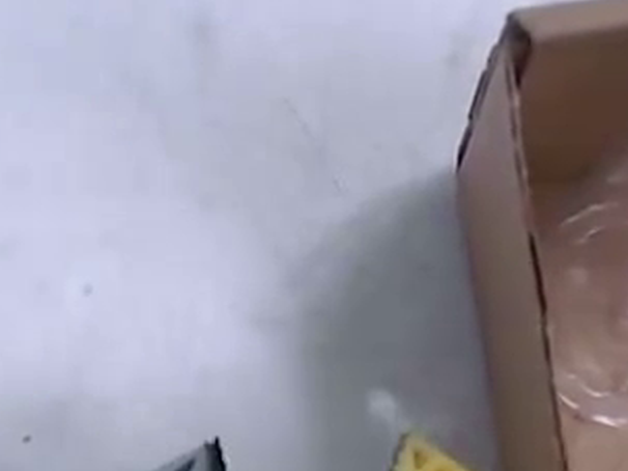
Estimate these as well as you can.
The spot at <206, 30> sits 16.3 centimetres from the camera.
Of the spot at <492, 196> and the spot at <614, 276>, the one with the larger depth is the spot at <614, 276>.
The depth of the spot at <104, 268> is 15.3 centimetres.
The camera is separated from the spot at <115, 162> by 15.7 centimetres.
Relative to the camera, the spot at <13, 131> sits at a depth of 15.7 centimetres.
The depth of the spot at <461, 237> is 15.6 centimetres.
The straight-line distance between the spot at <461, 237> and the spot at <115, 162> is 5.9 centimetres.
